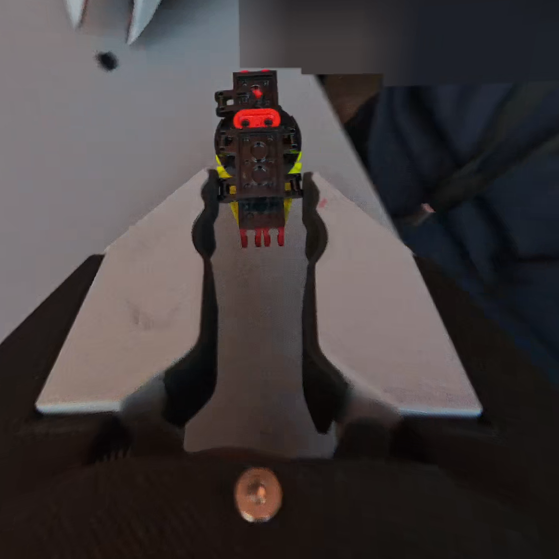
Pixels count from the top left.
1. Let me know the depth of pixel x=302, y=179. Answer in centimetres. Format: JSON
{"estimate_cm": 13.1}
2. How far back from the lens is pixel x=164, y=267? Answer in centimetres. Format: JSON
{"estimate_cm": 8.9}
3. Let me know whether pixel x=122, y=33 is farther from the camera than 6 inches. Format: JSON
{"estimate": true}
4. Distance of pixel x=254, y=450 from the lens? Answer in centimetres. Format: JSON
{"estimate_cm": 16.5}
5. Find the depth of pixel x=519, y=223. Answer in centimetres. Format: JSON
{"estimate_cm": 23.3}
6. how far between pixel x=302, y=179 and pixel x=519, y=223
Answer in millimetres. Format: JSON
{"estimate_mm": 163}
